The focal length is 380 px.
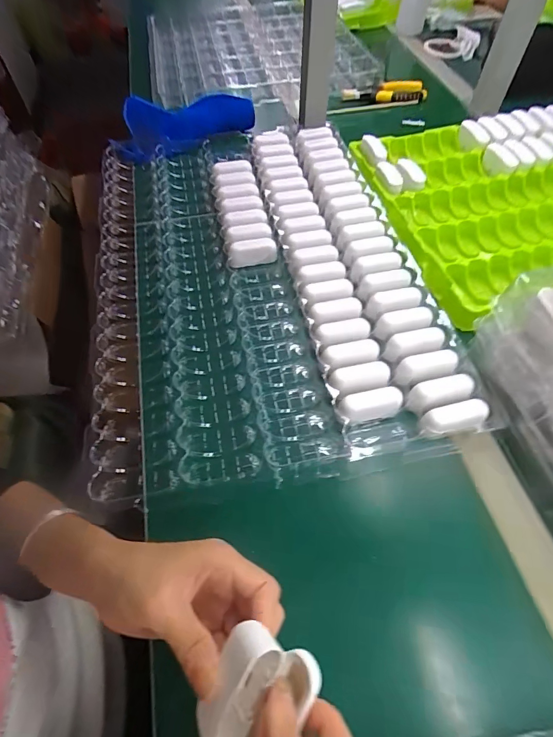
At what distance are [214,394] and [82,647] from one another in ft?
0.87

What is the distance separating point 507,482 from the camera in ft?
1.19

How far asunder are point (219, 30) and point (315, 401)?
106.4 centimetres

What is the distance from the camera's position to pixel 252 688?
0.696 feet

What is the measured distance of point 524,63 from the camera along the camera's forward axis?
644 millimetres

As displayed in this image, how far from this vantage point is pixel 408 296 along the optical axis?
1.436 feet

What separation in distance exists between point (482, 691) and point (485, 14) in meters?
1.52

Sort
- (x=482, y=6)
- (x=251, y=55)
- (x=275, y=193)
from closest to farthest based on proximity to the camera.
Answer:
1. (x=275, y=193)
2. (x=251, y=55)
3. (x=482, y=6)

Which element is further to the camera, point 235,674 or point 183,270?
point 183,270

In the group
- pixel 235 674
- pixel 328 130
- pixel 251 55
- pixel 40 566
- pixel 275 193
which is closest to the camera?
pixel 235 674

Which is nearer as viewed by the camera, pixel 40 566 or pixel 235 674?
pixel 235 674

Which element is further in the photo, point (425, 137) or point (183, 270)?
point (425, 137)

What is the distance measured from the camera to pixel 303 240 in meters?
0.49

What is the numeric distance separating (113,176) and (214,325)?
1.091 ft

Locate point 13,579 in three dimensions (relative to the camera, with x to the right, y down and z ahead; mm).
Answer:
(-216, 174, 311)

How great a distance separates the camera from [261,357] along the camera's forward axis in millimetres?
421

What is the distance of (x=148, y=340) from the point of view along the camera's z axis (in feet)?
1.44

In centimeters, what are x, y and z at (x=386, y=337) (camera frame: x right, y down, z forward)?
(12.0, -3.4, 41.1)

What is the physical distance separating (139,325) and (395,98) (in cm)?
68.5

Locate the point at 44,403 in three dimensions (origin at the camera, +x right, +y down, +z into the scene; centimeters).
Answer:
(-62.7, 9.4, 102.1)

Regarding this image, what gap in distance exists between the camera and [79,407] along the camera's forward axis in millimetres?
1070

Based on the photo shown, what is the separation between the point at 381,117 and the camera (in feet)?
2.53

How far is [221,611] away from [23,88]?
269.3 cm
